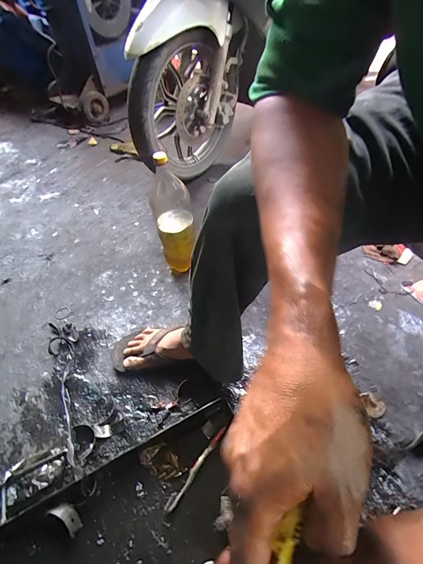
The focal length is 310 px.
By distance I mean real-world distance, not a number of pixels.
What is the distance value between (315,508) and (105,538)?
21.43 inches

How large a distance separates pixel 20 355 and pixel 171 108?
0.881 metres

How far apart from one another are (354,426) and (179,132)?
43.34 inches

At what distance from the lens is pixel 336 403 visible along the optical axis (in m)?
0.158

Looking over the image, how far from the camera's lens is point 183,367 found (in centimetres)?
70.7

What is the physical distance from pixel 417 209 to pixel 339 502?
1.138 ft

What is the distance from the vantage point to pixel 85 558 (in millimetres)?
516

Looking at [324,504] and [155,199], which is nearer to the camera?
[324,504]

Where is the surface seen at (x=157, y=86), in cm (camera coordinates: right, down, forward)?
(-15.9, -57.4, 91.3)

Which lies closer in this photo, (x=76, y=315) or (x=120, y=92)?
(x=76, y=315)

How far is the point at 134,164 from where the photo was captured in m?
1.415

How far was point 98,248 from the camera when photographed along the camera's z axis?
105.4 cm

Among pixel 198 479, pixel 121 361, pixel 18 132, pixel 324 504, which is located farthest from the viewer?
pixel 18 132

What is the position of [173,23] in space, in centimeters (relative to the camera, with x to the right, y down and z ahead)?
(-9.9, -67.1, 81.1)

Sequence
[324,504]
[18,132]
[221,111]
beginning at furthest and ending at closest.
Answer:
[18,132], [221,111], [324,504]

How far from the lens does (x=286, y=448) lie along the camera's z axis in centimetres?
15.4

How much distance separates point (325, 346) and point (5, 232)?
1.296m

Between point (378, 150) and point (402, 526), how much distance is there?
332mm

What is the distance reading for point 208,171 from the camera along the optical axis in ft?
4.228

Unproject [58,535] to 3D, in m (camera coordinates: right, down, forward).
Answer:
(-0.264, 0.437, 0.538)

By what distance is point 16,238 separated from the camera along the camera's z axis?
113.5 cm

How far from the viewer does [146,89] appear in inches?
35.44

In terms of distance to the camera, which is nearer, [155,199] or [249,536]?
[249,536]
